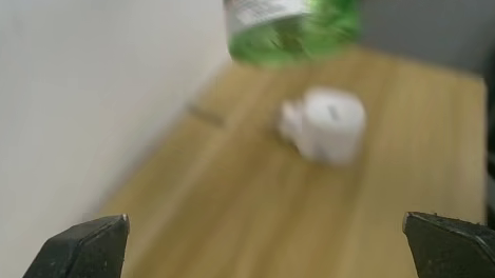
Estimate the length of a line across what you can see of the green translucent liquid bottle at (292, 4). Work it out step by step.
Actual size ≈ 4.5 cm
Opposite edges: (225, 4), (356, 4)
Size in pixels = 356 - 225 = 131 px
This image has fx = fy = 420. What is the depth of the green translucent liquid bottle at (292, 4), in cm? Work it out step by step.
Distance = focal length × actual size / size in pixels = 420 × 4.5 / 131 = 14.4 cm
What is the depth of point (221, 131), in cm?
42.4
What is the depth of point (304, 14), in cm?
13.5
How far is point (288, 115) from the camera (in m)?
0.431
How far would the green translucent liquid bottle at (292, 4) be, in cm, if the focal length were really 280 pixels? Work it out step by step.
Distance = focal length × actual size / size in pixels = 280 × 4.5 / 131 = 9.6 cm
